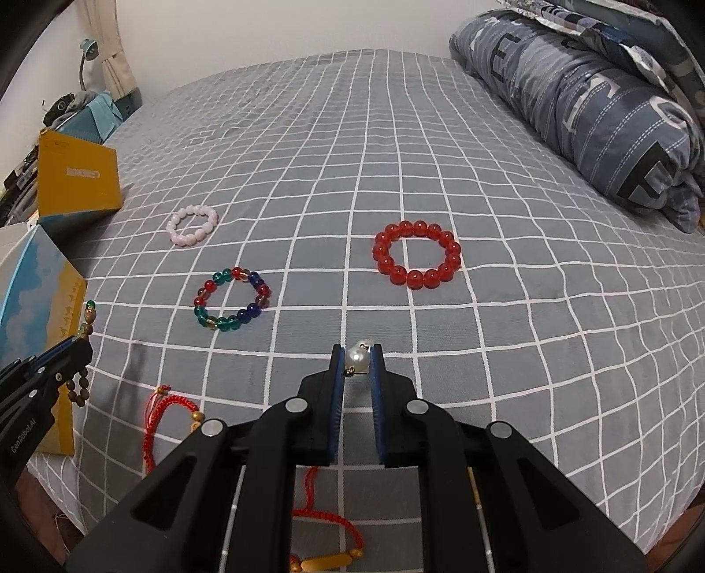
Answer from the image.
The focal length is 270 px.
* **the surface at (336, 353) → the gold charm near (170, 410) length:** 147 mm
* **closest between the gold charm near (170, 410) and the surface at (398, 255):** The gold charm near (170, 410)
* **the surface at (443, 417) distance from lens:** 68 mm
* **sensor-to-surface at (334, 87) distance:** 584 mm
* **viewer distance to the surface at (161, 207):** 299 mm
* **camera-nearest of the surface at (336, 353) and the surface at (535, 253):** The surface at (336, 353)
